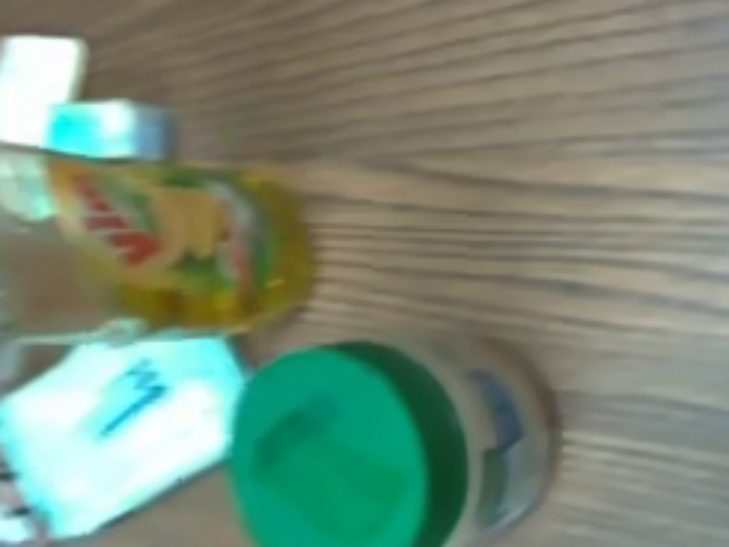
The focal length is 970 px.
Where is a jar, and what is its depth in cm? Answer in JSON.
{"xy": [394, 444], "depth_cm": 24.4}
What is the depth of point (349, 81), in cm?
34.4
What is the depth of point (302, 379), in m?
0.26
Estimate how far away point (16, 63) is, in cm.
41.6
